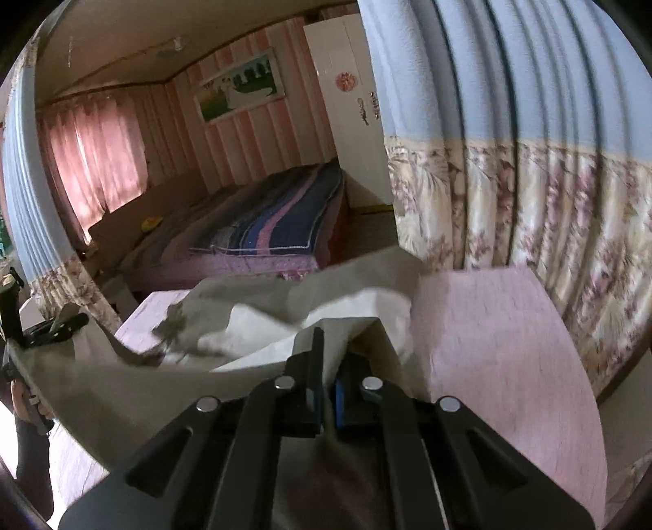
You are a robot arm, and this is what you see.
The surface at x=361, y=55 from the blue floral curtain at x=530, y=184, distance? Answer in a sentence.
The surface at x=361, y=55 and the blue floral curtain at x=530, y=184 sit about 229.4 cm from each other.
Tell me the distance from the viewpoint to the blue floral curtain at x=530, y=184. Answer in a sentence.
The z-distance from the camera to the blue floral curtain at x=530, y=184 is 30.4 cm.
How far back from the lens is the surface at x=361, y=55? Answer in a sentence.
The distance between the lens and the surface at x=361, y=55 is 168.8 cm.
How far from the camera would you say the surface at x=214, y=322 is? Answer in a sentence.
In camera coordinates, the surface at x=214, y=322 has a depth of 38.9 cm.
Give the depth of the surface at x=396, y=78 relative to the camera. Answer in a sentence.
The surface at x=396, y=78 sits 28.8 cm from the camera.
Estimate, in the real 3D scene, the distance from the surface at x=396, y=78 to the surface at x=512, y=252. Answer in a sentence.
The actual distance between the surface at x=396, y=78 and the surface at x=512, y=252 is close to 38.5 cm.
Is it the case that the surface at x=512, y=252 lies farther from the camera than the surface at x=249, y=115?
no
